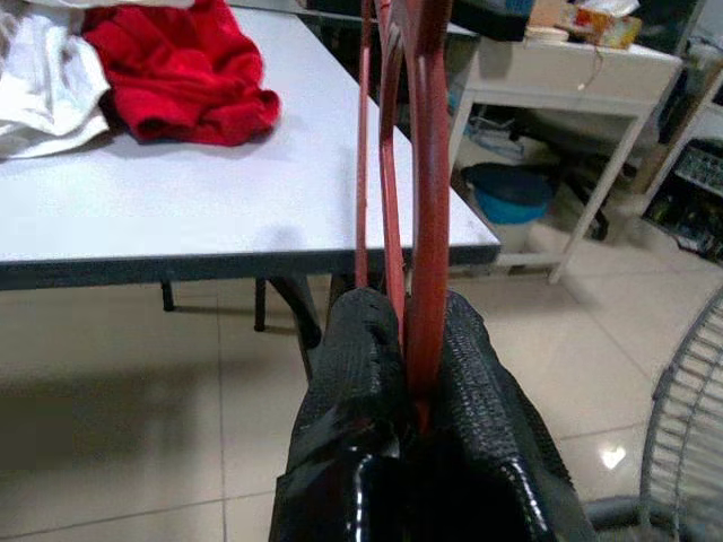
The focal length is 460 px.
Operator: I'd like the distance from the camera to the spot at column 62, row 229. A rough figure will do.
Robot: It's 23 centimetres away.
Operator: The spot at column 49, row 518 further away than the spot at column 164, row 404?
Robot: Nope
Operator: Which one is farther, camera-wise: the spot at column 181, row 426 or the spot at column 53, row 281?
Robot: The spot at column 181, row 426, by depth.
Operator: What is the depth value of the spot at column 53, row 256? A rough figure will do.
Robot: It's 21 centimetres away.
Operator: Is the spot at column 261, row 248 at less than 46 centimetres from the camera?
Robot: Yep
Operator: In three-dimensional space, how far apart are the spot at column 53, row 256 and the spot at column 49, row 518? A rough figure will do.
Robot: approx 84 centimetres
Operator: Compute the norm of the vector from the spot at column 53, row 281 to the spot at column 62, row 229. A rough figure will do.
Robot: About 3 centimetres, straight-line.
